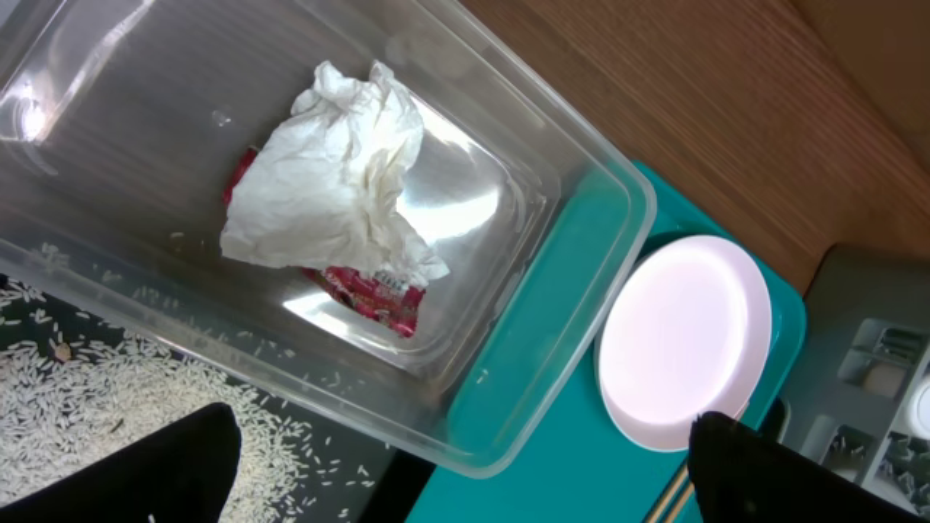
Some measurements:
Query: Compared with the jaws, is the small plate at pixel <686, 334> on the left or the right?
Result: Right
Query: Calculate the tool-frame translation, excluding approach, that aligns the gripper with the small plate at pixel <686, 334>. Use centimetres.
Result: 19.3 centimetres right and 16.8 centimetres down
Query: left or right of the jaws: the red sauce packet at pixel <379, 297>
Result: Left
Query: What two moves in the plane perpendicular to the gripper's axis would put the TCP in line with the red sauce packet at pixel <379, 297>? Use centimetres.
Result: 5.1 centimetres left and 6.7 centimetres down
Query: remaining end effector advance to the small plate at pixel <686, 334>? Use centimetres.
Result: 27.5 centimetres
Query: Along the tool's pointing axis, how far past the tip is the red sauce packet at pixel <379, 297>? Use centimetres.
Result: 16.7 centimetres
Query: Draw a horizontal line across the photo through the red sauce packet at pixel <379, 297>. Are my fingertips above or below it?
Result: Below
